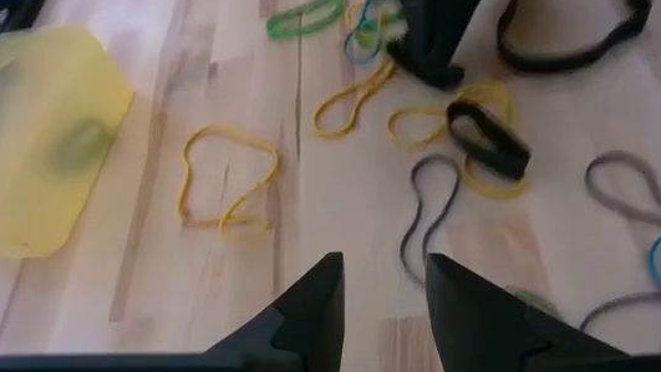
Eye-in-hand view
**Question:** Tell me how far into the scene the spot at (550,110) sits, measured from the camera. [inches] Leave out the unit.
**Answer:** 9.3

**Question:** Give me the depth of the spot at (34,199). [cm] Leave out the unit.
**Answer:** 28.7

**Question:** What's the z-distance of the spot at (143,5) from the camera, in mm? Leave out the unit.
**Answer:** 461

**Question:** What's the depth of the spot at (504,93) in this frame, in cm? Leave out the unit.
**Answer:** 25.2

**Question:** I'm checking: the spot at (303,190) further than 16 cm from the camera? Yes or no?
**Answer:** yes

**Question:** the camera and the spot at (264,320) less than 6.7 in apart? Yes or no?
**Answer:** yes

